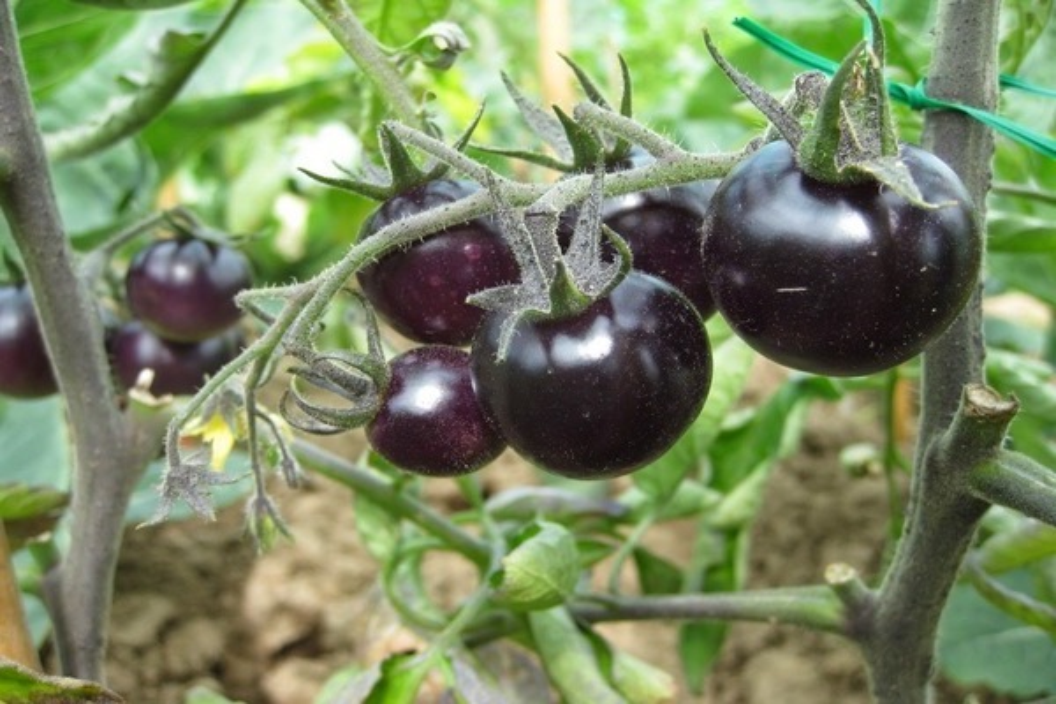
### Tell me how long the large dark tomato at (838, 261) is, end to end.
0.044 metres

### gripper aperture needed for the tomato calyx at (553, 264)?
0.036 metres

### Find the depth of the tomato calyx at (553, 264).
0.330 metres

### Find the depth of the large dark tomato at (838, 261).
0.314 metres

